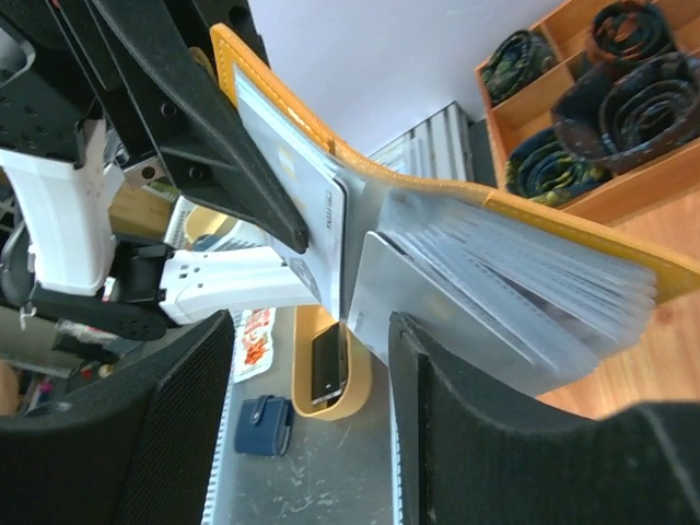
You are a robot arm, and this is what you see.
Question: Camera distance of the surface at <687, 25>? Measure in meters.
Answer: The surface at <687, 25> has a depth from the camera of 0.457 meters.

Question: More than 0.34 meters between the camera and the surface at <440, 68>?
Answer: yes

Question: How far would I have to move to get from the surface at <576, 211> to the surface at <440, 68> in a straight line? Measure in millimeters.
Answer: The surface at <576, 211> and the surface at <440, 68> are 305 millimeters apart.

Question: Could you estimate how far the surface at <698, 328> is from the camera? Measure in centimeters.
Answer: From the viewpoint of this photo, the surface at <698, 328> is 35.9 centimeters away.

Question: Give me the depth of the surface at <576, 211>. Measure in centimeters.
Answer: In this image, the depth of the surface at <576, 211> is roughly 42.4 centimeters.

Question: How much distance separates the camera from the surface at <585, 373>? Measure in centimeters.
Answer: The depth of the surface at <585, 373> is 11.7 centimeters.

